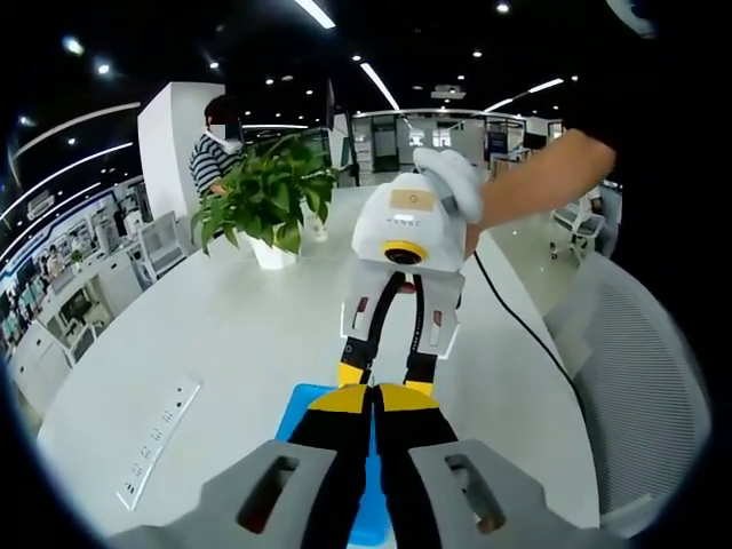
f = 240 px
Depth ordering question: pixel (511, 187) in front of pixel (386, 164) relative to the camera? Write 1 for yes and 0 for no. 1
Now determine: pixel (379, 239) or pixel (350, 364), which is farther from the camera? pixel (350, 364)
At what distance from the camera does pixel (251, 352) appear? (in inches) roughly 14 inches
